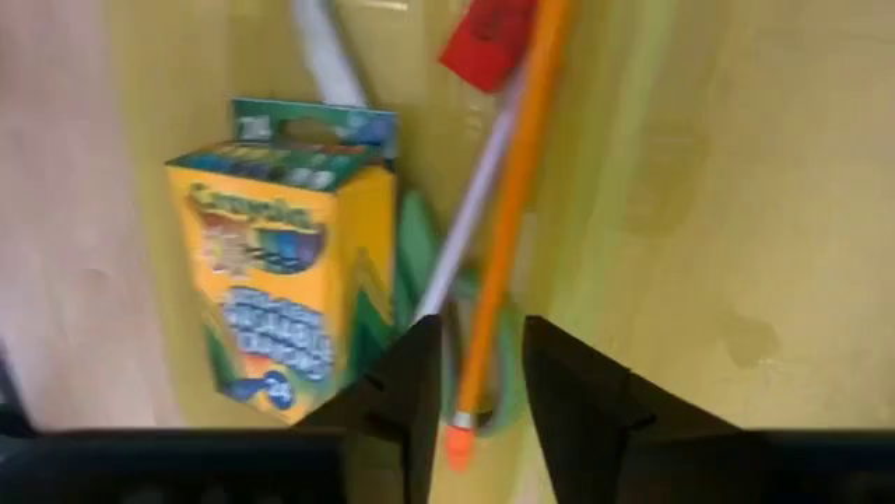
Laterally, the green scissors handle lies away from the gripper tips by 0.022 m to the left.
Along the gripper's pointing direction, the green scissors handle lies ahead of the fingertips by 0.070 m.
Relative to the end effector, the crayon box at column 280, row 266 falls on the left.
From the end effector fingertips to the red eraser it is 0.099 m.
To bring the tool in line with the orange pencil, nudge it right.
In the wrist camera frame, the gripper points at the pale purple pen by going up.
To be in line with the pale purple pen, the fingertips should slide 0.001 m to the left.
